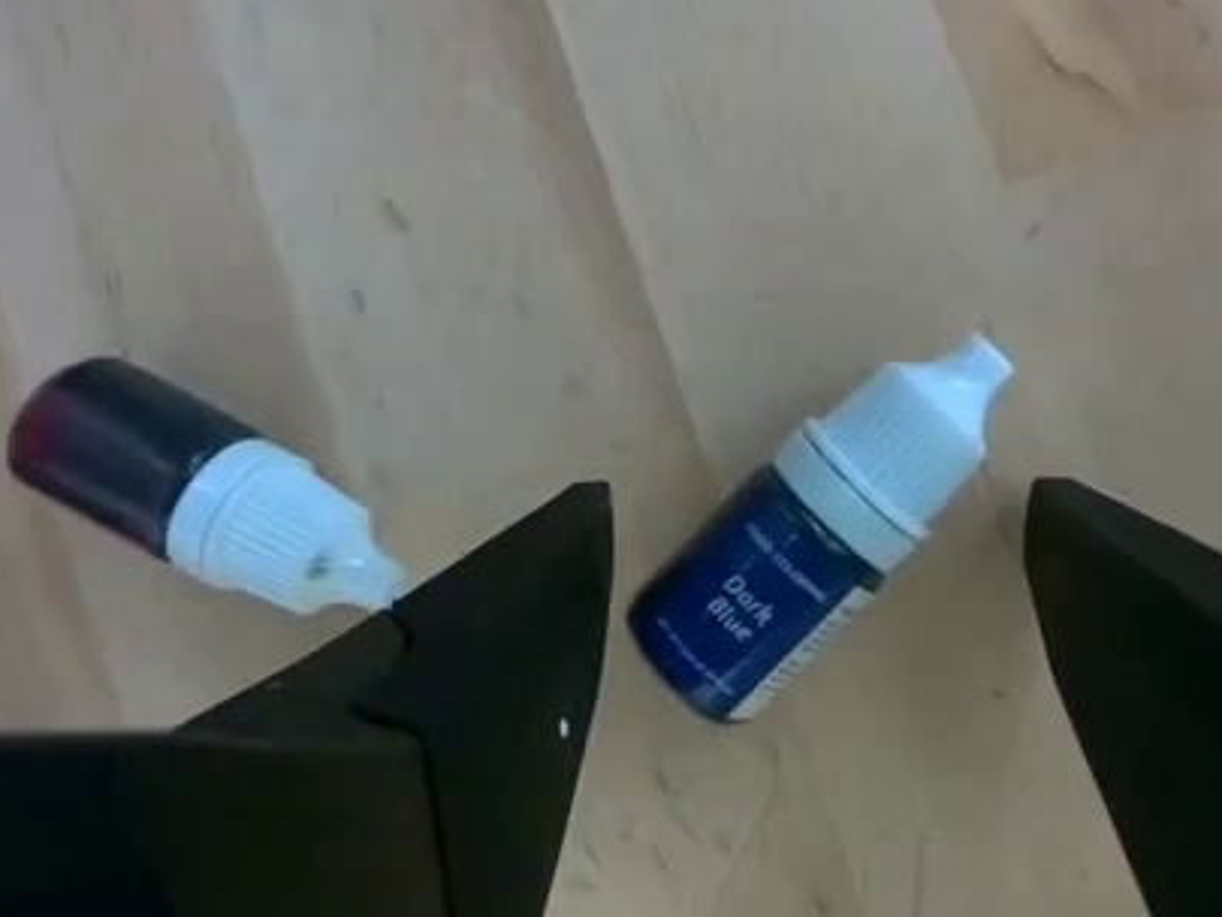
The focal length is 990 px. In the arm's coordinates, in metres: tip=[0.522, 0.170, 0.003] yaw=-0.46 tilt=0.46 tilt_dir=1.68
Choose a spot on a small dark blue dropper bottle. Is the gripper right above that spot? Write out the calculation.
Small dark blue dropper bottle: at (801, 550)
Going straight down, the gripper lands at: (841, 535)
Offset right in the picture: about -0.002 m
Offset up in the picture: about 0.000 m
Picture right, in the arm's axes = (cos(yaw), sin(yaw)) = (cos(-0.46), sin(-0.46)) = (0.896, -0.444)
Picture up, in the arm's axes = (-sin(yaw), cos(yaw)) = (0.444, 0.896)
Move = offset right * picture right + offset up * picture up = -0.002 * (0.896, -0.444) + 0.000 * (0.444, 0.896) = (-0.002, 0.001) m
Goal = tip + move = (0.522, 0.170) + (-0.002, 0.001) = (0.520, 0.171) m
Distance to move = sqrt((-0.002)^2 + 0.001^2) = 0.002 m
Lined up (within 0.02 m)? 0.002 < 0.02, so yes
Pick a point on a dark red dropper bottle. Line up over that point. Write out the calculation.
Dark red dropper bottle: at (185, 472)
Going straight down, the gripper lands at: (841, 535)
Offset right in the picture: about -0.076 m
Offset up in the picture: about 0.006 m
Picture right, in the arm's axes = (cos(yaw), sin(yaw)) = (cos(-0.46), sin(-0.46)) = (0.896, -0.444)
Picture up, in the arm's axes = (-sin(yaw), cos(yaw)) = (0.444, 0.896)
Move = offset right * picture right + offset up * picture up = -0.076 * (0.896, -0.444) + 0.006 * (0.444, 0.896) = (-0.065, 0.039) m
Goal = tip + move = (0.522, 0.170) + (-0.065, 0.039) = (0.457, 0.209) m
Distance to move = sqrt((-0.065)^2 + 0.039^2) = 0.076 m
Lined up already (within 0.02 m)? 0.076 >= 0.02, so no
